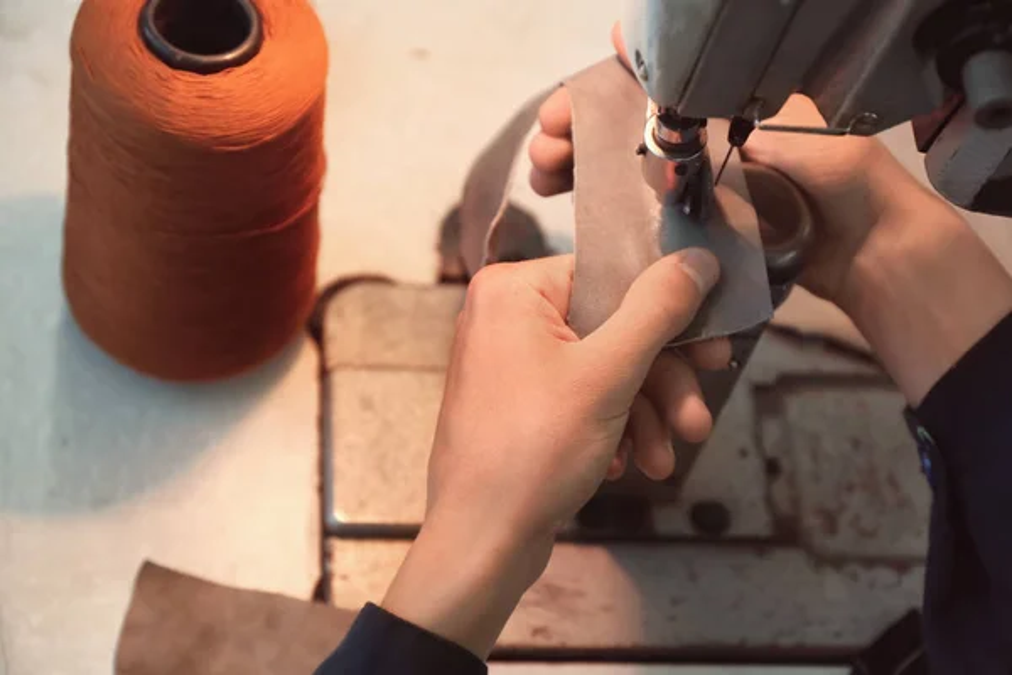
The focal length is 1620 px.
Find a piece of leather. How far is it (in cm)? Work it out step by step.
Location: (623, 210)
Edge pixels: (498, 135), (771, 304)
Span in the image = √((771 − 498)² + (304 − 135)²) = 321 px
Real span ≈ 12.0 cm
Depth = focal length × real span ÷ span in the image = 1620 × 12.0 ÷ 321 = 60.6 cm
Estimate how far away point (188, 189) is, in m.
0.656
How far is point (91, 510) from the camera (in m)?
0.752
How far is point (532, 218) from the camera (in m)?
0.814
